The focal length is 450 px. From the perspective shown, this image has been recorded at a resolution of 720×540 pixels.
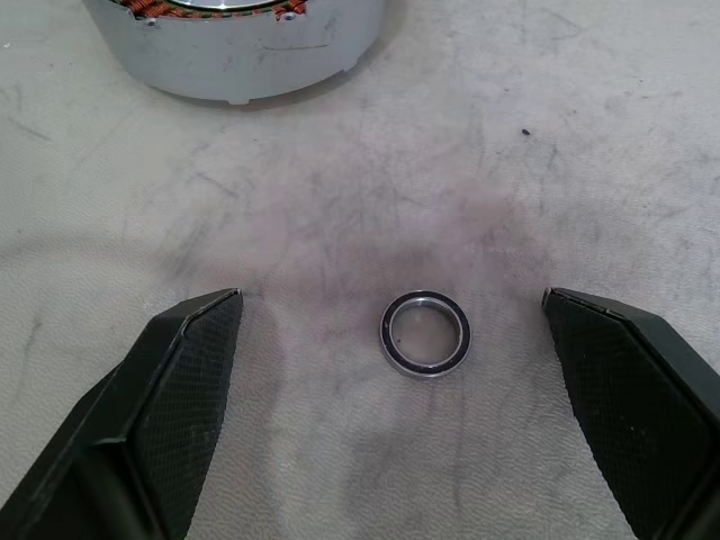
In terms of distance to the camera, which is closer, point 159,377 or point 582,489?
point 159,377

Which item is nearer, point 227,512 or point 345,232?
point 227,512

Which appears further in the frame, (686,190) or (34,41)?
(34,41)

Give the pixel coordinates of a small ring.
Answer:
(423,333)

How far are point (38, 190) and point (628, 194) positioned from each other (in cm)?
16.2

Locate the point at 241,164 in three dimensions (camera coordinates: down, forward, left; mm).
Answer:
(-29, 126, 32)

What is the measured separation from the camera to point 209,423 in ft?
0.267

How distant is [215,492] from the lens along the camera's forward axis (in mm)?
89

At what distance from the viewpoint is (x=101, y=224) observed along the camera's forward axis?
0.117 meters

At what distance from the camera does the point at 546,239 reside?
0.114 m

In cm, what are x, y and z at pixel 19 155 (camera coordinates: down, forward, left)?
(-3.3, 12.8, 9.8)

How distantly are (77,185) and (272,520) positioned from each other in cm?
10.2

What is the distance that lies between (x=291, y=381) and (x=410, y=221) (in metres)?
0.051

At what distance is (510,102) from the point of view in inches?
5.35

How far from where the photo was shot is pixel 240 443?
0.304 feet

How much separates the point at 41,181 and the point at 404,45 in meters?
0.118

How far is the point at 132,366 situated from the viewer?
0.067m

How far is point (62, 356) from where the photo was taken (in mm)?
101
